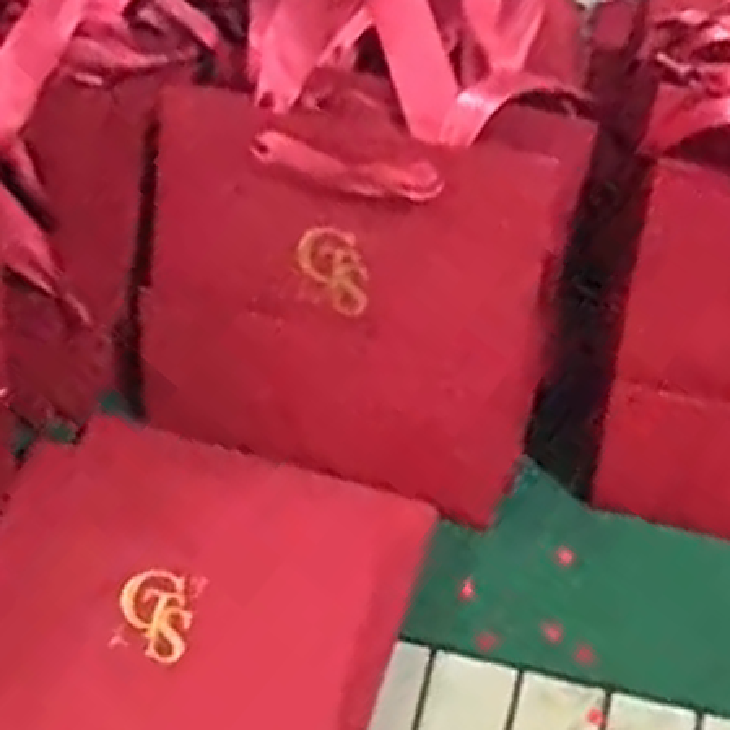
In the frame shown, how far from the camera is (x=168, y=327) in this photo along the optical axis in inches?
17.09

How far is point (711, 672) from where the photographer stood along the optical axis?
0.415 metres

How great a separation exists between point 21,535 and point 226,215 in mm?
136

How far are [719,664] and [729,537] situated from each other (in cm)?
4.5

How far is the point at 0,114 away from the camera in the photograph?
1.299 ft

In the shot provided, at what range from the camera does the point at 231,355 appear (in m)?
0.434

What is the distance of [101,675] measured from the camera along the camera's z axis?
1.348 ft

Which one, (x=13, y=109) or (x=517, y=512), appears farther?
(x=517, y=512)

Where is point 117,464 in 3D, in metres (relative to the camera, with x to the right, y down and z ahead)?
(-0.089, 0.036, 0.438)

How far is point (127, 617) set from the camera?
0.418 m

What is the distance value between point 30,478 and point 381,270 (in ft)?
0.485

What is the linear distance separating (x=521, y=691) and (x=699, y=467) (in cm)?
10.1

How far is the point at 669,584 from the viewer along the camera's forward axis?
427 millimetres

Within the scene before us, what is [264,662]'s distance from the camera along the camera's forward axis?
405 millimetres

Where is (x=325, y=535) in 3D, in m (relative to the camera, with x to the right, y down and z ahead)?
(-0.014, 0.060, 0.421)

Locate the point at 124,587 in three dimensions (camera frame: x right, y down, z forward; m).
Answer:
(-0.084, 0.078, 0.423)

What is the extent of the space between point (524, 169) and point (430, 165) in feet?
0.109

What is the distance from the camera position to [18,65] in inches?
15.61

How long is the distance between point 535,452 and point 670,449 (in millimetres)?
48
